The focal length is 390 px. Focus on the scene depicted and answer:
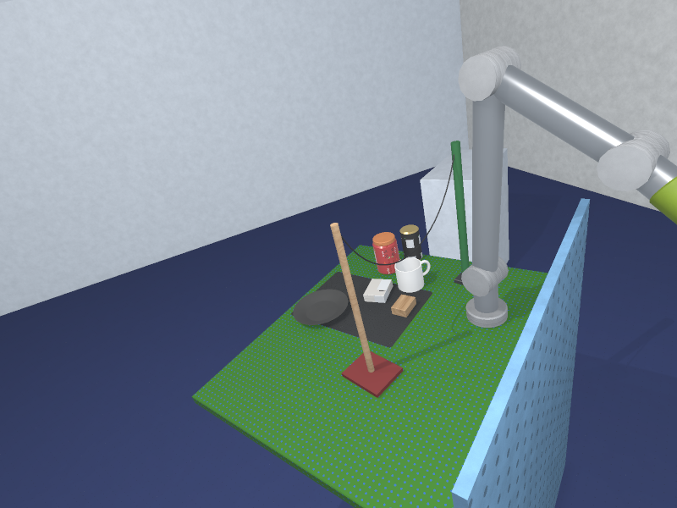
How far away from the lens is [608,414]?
1.717 m

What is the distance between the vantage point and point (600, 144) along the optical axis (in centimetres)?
68.3

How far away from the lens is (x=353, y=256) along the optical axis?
5.057ft

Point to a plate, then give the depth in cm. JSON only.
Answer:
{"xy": [320, 306], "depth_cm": 129.0}

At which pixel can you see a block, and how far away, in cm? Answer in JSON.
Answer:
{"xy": [404, 306], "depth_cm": 115.8}

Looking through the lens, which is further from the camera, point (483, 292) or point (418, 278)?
point (418, 278)

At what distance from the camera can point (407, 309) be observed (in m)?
1.151

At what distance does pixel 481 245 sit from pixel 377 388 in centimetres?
42.4

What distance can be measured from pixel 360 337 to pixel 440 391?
22.1 centimetres

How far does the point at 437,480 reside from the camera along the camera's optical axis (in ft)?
2.410

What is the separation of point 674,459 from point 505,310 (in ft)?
3.837

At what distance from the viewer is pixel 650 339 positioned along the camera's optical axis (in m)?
2.000

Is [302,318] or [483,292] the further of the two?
[302,318]

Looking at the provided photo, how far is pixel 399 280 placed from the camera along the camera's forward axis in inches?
49.30

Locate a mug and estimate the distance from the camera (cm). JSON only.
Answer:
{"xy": [410, 278], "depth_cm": 122.6}

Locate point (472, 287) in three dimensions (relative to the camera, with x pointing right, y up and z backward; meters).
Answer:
(0.348, -0.087, -1.011)

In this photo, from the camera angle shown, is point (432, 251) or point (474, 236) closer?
point (474, 236)

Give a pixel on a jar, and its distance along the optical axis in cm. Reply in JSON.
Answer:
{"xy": [386, 251], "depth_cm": 132.0}

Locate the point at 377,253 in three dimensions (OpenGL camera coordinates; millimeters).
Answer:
(135, 1, -1338)

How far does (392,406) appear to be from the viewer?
0.897 metres

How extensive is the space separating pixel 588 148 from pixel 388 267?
74.7 centimetres
